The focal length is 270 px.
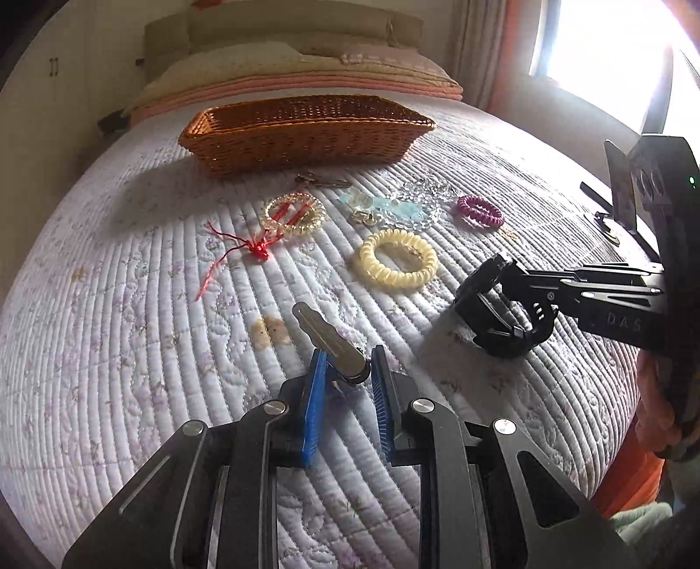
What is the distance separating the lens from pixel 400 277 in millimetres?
174

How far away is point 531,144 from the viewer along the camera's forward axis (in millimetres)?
682

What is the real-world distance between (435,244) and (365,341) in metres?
0.109

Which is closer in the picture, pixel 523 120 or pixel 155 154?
pixel 155 154

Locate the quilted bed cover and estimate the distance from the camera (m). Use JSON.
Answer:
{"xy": [131, 349], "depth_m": 0.121}

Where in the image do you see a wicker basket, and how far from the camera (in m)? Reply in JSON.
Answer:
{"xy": [306, 136], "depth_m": 0.234}

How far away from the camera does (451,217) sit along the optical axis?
9.34 inches

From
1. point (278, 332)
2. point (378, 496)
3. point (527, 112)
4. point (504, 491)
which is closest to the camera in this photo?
point (504, 491)

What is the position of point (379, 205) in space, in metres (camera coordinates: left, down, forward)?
(-0.026, -0.074, 0.230)

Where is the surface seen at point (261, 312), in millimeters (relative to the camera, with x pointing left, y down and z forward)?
(51, 13, 151)

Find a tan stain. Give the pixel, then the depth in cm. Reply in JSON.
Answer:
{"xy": [271, 332], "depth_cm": 14.2}

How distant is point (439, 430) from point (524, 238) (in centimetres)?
24.6

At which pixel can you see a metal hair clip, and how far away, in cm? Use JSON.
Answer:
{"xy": [328, 339], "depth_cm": 13.0}

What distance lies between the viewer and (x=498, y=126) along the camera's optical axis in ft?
2.584

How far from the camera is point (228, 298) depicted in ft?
0.506

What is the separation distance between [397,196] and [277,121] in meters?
0.243

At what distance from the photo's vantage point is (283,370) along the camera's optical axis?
12.9 centimetres

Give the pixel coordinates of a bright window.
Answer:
(613, 53)

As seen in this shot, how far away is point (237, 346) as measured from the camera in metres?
0.134

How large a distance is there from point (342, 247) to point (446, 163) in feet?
0.825

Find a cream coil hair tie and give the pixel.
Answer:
(398, 258)

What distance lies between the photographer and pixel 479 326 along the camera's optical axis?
0.452ft

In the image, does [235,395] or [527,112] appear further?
[527,112]
